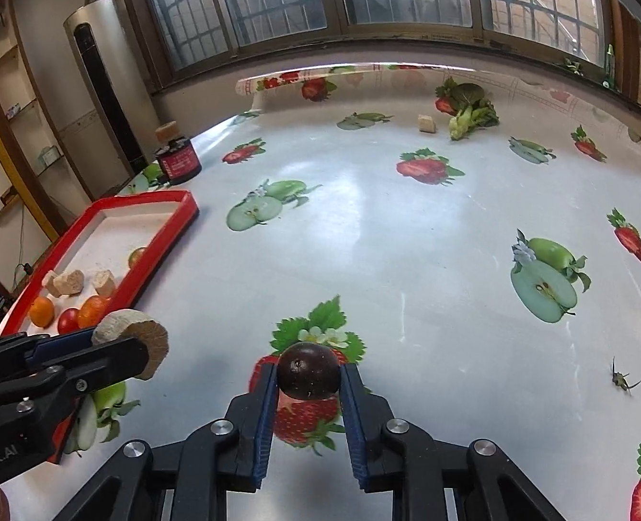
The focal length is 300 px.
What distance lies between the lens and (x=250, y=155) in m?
0.409

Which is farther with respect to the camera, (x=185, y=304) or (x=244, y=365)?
(x=185, y=304)

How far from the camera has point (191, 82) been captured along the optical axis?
4.921 ft

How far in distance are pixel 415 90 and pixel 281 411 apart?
1.796ft

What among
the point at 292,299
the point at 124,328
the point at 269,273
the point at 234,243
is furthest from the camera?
the point at 234,243

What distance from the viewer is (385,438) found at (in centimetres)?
7.2

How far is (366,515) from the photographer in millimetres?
98

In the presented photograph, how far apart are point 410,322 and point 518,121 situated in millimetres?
460

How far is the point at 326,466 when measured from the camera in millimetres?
120

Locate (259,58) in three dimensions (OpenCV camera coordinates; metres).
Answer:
(-0.294, -1.067, 1.256)

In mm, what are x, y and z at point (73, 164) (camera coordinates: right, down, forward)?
(-1627, -712, 1390)

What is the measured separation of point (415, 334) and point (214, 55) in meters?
1.976

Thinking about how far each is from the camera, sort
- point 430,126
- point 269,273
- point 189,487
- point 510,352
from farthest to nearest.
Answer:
point 430,126, point 269,273, point 510,352, point 189,487

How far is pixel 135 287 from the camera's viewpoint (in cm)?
22.1

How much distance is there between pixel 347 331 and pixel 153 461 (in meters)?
0.134

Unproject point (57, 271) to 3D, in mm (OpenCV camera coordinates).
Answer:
(-352, 2, 281)

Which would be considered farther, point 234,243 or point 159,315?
point 234,243

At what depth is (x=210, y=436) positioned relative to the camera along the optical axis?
0.068 meters

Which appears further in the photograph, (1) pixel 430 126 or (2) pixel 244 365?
(1) pixel 430 126

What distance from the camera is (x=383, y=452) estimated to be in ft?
0.227

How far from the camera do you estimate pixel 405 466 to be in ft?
0.195

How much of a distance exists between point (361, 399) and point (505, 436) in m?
0.096

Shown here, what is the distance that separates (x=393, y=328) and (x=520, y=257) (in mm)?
125
